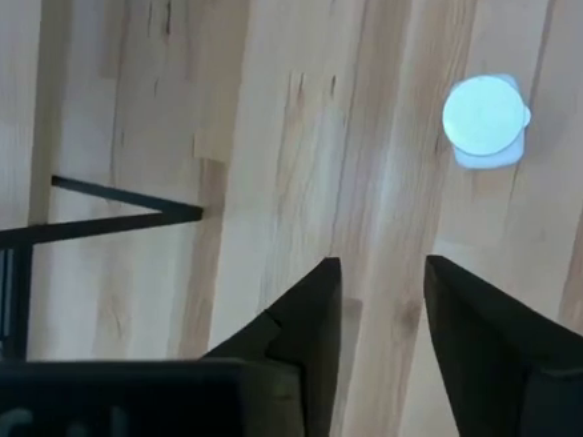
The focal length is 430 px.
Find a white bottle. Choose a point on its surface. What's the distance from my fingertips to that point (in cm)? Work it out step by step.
Where the fingertips would meet: pixel (382, 277), depth ~ 11.0 cm
White bottle: pixel (487, 112), depth ~ 20.7 cm
Ahead = object depth - fingertip depth = 20.7 - 11.0 = 9.7 cm
Right of the fingertips ~ 6.0 cm
Down from the fingertips ~ -6.2 cm
Straight-line distance = sqrt(ahead**2 + right**2 + down**2) = sqrt(9.7**2 + 6.0**2 + (-6.2)**2) = 13.0 cm
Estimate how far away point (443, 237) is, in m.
0.302
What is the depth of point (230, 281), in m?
0.366
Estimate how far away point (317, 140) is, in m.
0.330
